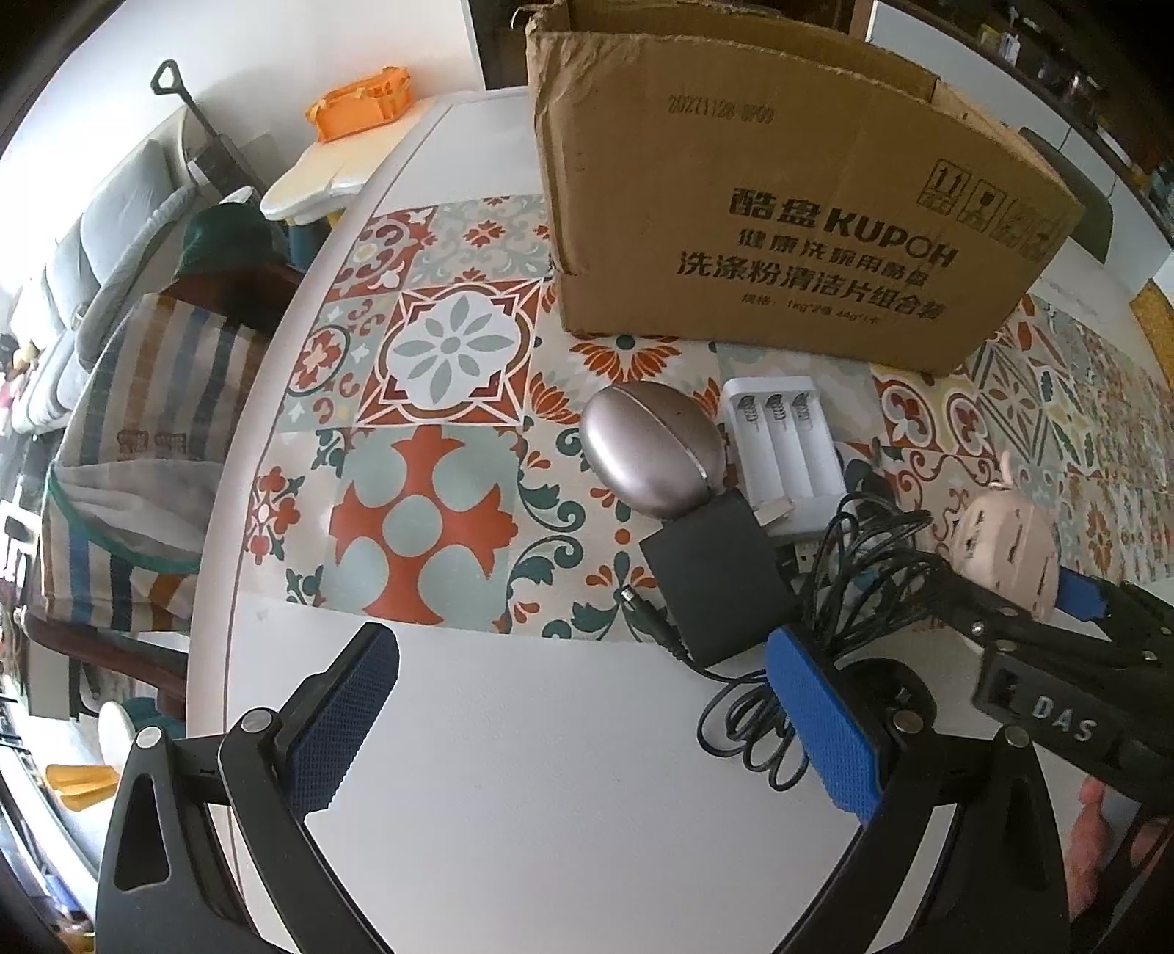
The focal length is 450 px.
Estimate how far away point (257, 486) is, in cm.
20.0
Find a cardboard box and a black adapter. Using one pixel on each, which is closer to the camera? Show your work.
Cardboard box: pixel (752, 177), depth: about 11.7 cm
Black adapter: pixel (711, 561), depth: about 14.6 cm
Depths: 11.7 < 14.6
Answer: cardboard box
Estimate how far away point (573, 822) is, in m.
0.144
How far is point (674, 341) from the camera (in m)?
0.214
